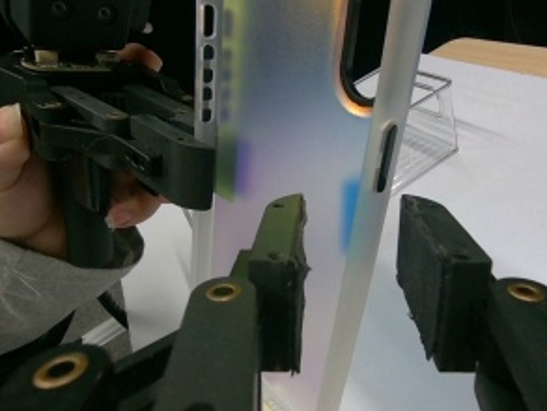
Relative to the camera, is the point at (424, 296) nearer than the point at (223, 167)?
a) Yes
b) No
a)
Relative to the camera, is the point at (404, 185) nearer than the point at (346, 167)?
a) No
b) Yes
a)
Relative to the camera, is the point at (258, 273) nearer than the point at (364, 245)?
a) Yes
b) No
a)
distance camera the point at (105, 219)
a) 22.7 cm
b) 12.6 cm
a)
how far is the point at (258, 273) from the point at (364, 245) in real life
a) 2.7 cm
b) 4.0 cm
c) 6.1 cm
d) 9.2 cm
b)
